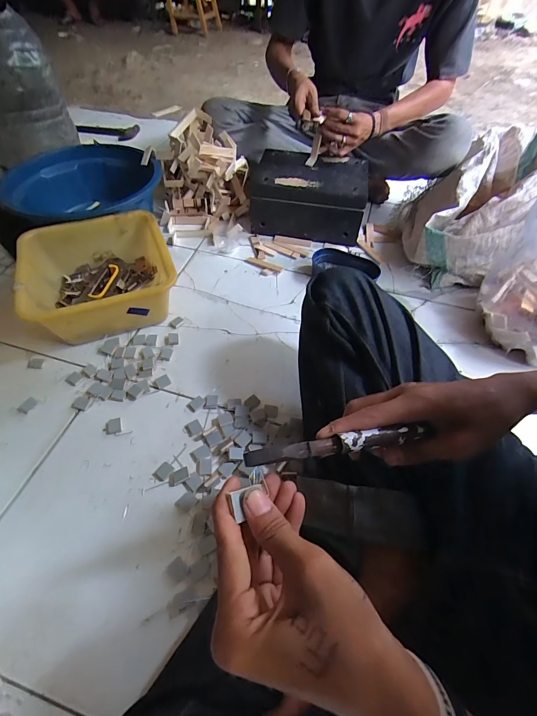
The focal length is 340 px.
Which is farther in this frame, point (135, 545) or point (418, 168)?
point (418, 168)

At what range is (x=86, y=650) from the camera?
40.0 cm

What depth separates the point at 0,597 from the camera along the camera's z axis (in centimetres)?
42.7

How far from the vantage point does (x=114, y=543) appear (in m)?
0.468

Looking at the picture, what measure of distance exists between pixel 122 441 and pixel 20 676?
28.4 cm

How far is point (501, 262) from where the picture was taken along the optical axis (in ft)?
2.309

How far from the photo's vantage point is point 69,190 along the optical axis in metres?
0.908

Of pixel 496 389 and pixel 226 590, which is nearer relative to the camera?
pixel 226 590

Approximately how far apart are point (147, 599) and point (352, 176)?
91.4 centimetres

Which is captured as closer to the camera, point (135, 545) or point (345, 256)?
point (135, 545)

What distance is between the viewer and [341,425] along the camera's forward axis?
27.7 centimetres

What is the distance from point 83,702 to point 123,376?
430 millimetres

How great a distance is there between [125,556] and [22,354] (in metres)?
0.439

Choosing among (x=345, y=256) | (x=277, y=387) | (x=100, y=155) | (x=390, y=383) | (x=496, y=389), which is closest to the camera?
(x=496, y=389)

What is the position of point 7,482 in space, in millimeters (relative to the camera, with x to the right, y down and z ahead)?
(-390, 186, 515)

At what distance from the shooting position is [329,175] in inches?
33.18

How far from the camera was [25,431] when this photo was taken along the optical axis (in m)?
0.561

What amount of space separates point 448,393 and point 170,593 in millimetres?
412

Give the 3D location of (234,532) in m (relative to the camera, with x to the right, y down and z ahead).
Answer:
(-0.021, 0.108, 0.214)

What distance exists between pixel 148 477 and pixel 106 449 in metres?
0.090

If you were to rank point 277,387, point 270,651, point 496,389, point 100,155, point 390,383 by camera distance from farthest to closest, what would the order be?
point 100,155
point 277,387
point 390,383
point 496,389
point 270,651

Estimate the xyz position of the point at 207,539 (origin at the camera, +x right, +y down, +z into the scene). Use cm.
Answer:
(-8.3, 24.8, 47.0)

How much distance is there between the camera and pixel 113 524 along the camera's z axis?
483 mm
